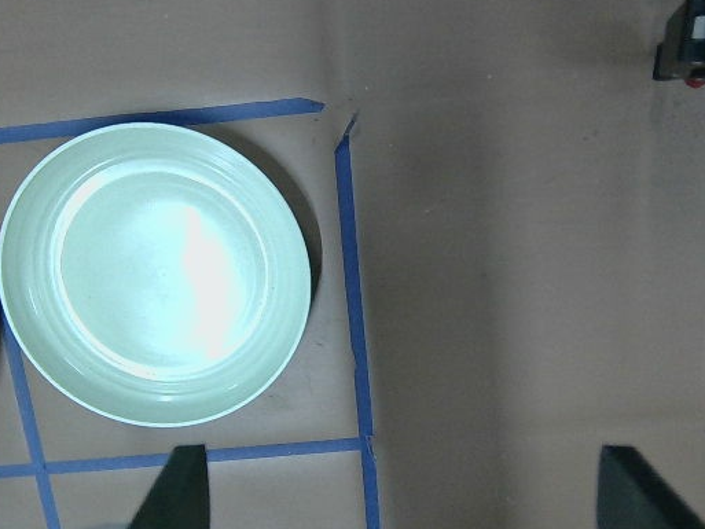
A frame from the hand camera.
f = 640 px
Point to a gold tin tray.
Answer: I can't answer that: there isn't a gold tin tray in the photo.
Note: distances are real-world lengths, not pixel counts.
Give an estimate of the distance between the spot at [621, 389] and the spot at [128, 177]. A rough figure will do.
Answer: 14 inches.
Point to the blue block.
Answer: I can't see the blue block here.
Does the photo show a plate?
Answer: Yes.
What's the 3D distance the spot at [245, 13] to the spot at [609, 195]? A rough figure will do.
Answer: 10 inches.
